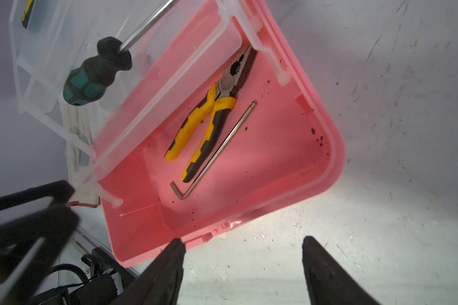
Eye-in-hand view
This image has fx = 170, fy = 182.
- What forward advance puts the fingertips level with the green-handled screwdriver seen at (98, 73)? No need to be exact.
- 0.14 m
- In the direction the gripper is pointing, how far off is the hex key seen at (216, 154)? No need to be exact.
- 0.13 m
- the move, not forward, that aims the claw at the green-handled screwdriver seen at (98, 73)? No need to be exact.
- left by 0.16 m and up by 0.07 m
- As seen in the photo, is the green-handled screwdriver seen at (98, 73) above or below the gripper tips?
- above
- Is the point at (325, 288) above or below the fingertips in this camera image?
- below
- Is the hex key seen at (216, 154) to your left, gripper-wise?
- yes
